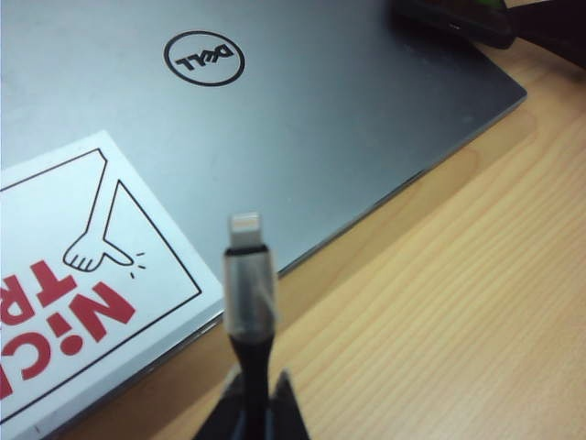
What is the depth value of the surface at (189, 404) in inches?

6.0

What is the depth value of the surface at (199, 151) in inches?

7.3

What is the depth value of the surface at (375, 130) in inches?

8.5

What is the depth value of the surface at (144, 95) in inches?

7.6

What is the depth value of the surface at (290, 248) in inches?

6.8

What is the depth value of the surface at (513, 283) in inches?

8.3

